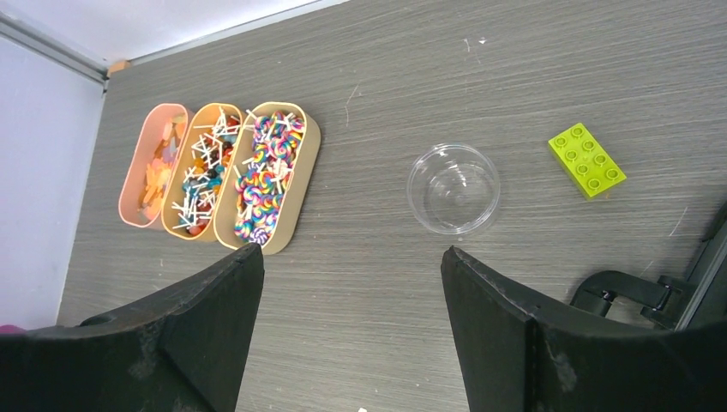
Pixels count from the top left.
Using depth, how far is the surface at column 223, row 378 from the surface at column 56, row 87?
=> 86.6 centimetres.
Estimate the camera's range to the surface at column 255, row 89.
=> 54.6 centimetres.
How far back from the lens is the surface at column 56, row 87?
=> 71.2 centimetres.
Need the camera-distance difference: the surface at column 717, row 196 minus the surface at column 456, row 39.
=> -12.8 centimetres.
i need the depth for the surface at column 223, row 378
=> 10.7 centimetres.
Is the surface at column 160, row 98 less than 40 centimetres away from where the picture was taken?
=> No.
